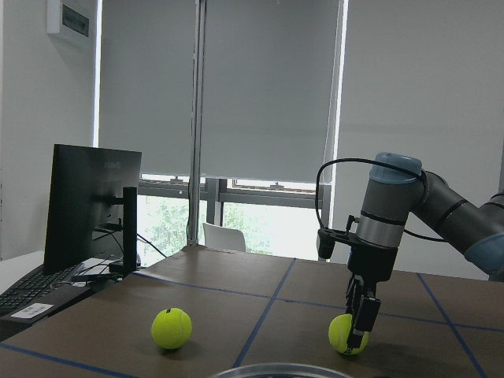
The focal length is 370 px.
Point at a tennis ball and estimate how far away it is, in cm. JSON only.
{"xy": [172, 327], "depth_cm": 61.6}
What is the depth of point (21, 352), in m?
0.59
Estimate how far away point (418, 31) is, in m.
2.18
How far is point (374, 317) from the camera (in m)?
0.57
